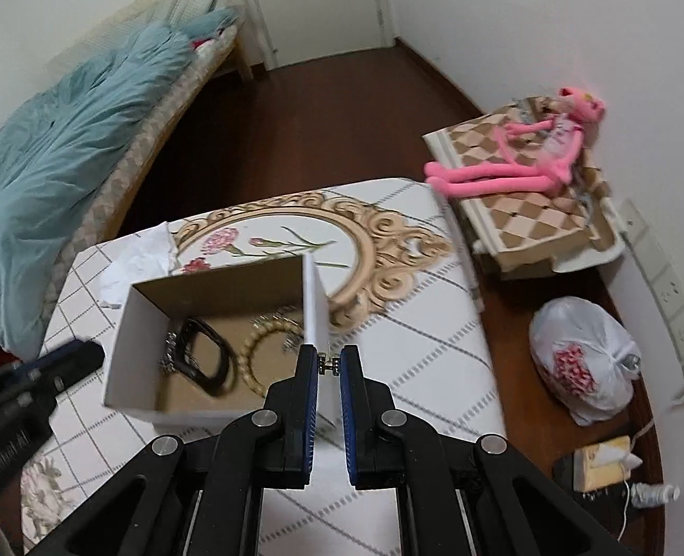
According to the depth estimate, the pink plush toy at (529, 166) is 653 mm from the camera.
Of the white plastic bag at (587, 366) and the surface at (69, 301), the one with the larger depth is the white plastic bag at (587, 366).
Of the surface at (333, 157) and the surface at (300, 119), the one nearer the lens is the surface at (333, 157).
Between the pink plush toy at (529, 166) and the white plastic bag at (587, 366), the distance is 478 mm.
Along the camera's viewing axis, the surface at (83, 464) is 217 mm out.
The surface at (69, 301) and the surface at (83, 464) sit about 250 mm from each other.
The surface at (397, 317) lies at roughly 272 mm from the camera.
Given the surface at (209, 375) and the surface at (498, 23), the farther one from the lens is the surface at (498, 23).
